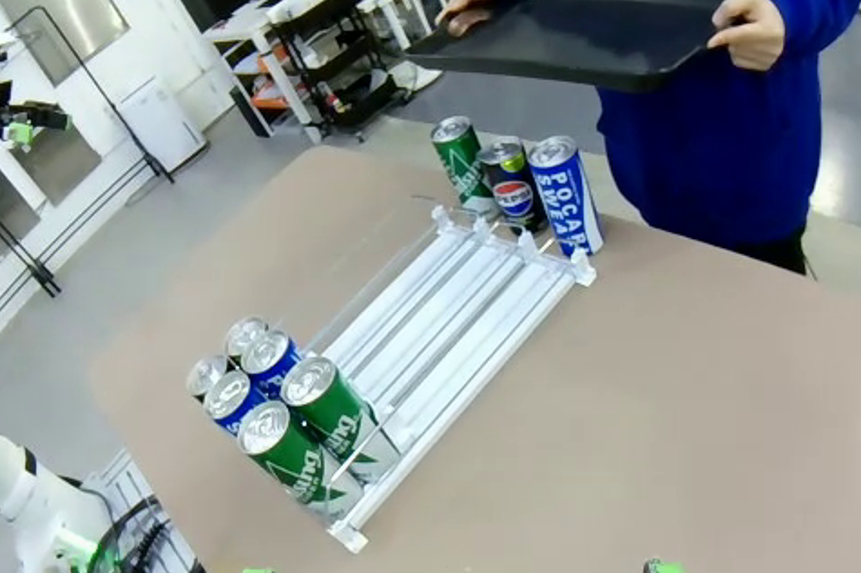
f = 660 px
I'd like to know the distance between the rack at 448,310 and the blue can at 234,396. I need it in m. 0.266
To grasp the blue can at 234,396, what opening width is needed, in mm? 49
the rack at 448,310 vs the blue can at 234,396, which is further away rack
